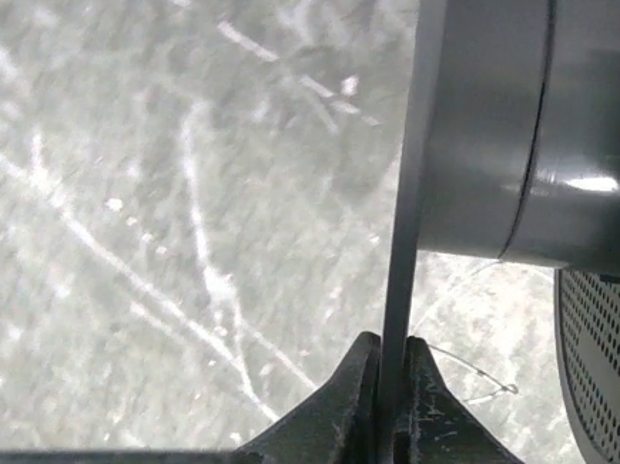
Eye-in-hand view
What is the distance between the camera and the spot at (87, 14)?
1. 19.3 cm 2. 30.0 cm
2.
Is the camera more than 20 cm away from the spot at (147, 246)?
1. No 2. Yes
2.
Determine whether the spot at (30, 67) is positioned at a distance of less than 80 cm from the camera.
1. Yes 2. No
1.
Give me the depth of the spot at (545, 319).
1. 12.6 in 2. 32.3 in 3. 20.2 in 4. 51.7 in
1.
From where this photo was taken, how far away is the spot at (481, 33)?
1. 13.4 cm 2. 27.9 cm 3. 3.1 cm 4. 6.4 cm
1.
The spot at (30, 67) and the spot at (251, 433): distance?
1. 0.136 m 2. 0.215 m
2.
